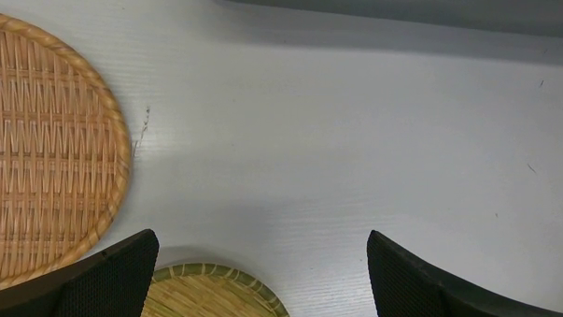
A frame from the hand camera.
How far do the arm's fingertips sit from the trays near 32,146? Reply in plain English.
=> Roughly 7.5 inches.
